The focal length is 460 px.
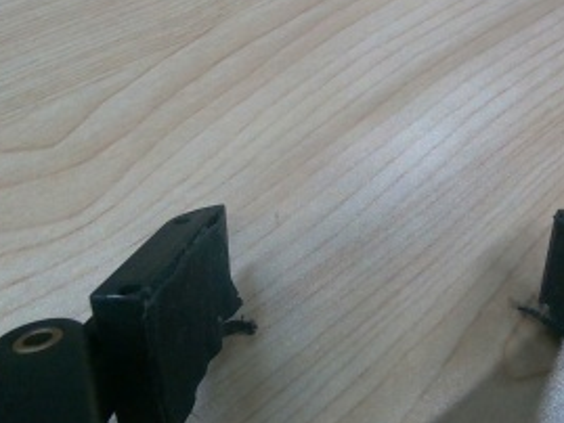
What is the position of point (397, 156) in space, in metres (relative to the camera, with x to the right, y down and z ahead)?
(0.033, -0.016, 0.129)

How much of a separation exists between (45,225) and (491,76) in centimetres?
13.9

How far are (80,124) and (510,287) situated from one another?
133 mm

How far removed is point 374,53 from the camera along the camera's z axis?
14.8cm

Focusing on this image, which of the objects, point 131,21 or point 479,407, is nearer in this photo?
point 479,407

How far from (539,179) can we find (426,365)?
0.203 feet

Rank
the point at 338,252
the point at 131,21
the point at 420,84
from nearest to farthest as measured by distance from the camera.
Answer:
the point at 338,252
the point at 420,84
the point at 131,21

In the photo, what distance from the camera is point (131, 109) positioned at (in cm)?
14.9

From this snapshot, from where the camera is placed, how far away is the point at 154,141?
0.143 m

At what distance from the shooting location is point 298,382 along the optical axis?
0.105m

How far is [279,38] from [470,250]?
0.094 metres

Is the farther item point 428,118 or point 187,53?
point 187,53

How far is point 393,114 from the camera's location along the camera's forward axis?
0.445 ft

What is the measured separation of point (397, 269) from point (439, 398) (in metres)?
0.032

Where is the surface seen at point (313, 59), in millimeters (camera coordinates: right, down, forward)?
(11, -50, 150)

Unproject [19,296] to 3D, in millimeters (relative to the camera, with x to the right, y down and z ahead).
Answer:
(-66, 22, 125)

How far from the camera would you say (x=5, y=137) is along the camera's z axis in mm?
151

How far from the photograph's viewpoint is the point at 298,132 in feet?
0.449

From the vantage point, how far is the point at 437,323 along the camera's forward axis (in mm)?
106

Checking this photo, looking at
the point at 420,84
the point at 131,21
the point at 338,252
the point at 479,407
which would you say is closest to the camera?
the point at 479,407

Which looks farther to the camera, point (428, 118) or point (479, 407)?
point (428, 118)

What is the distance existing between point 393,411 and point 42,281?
0.307 ft

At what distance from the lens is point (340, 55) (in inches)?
5.88
